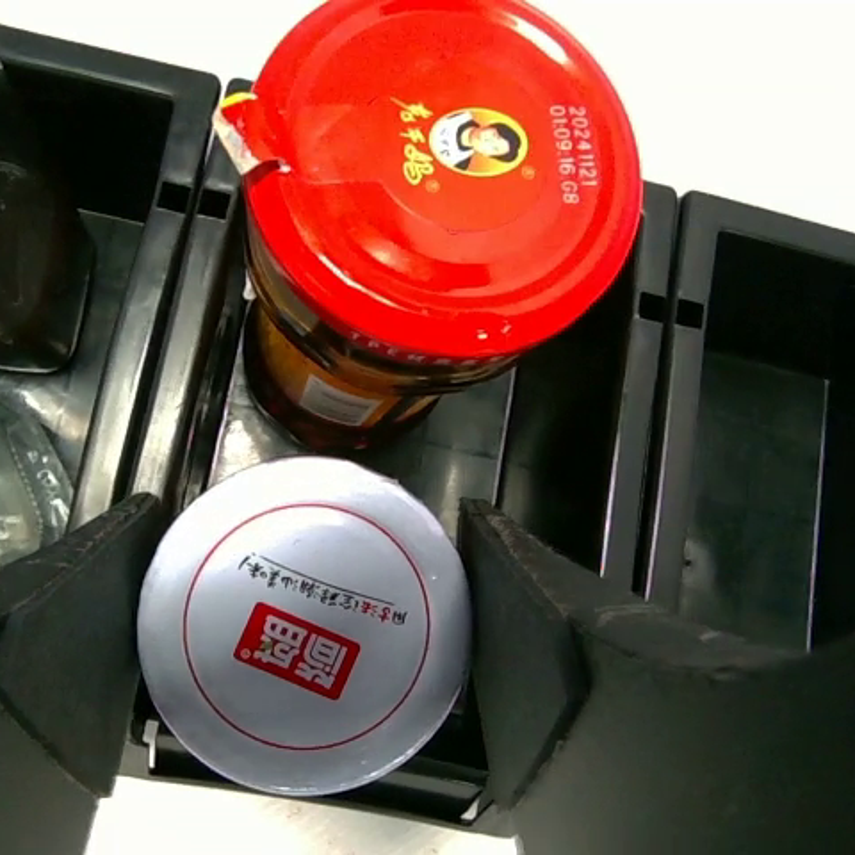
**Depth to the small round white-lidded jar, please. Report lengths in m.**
0.131 meters.

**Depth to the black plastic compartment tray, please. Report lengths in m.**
0.194 meters.

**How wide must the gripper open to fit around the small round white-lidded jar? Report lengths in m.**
0.063 meters.

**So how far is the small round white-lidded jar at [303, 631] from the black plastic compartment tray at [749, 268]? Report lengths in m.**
0.161 meters.

